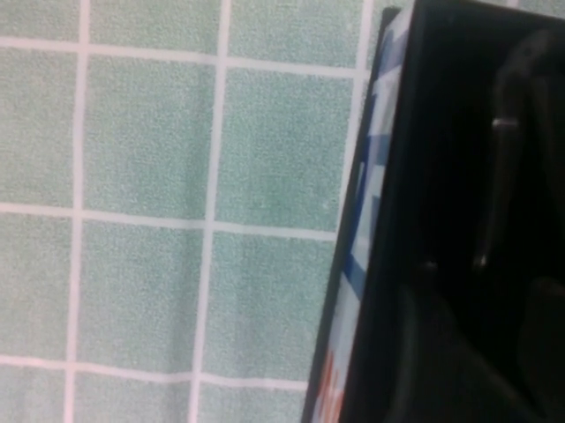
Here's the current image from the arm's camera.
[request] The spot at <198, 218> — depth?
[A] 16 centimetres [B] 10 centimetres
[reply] [A]
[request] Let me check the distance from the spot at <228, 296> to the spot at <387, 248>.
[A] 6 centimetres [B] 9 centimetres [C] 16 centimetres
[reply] [A]
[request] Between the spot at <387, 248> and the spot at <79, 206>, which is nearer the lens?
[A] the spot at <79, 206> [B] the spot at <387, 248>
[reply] [B]
